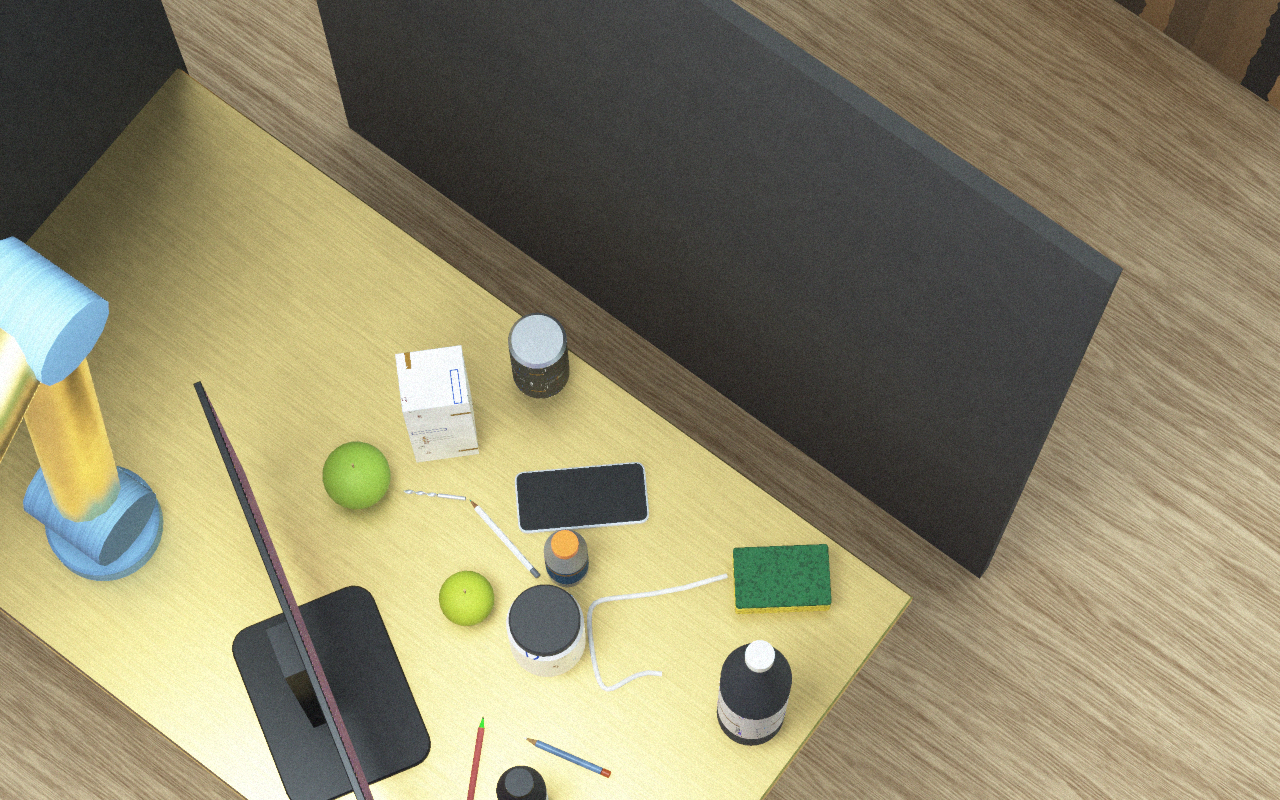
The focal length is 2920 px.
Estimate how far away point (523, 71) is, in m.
3.495
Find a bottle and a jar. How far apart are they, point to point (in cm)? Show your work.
Bottle: at (753, 693), depth ≈ 305.2 cm
Jar: at (546, 630), depth ≈ 318.5 cm
Gap in the image plane ≈ 22.7 cm
Depth gap = 318.5 − 305.2 = 13.3 cm
Total distance = √(gap in the image plane² + depth gap²) = √(22.7² + 13.3²) = 26.3 cm
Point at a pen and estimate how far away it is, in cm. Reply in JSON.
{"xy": [570, 757], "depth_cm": 324.6}
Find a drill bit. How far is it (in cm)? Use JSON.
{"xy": [439, 495], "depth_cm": 333.9}
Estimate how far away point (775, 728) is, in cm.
321.1
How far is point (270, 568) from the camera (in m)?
2.897
